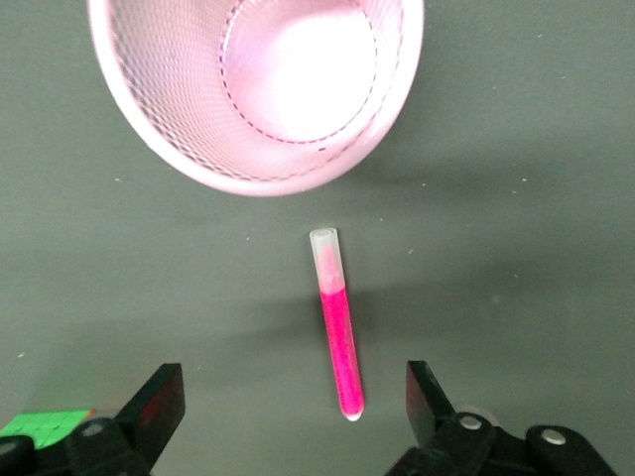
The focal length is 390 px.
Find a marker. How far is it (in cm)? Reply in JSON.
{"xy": [338, 327], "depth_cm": 23.5}
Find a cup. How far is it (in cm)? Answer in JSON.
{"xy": [160, 109], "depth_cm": 12.3}
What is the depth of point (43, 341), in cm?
26.4
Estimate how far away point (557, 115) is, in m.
0.193
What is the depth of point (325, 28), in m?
0.181
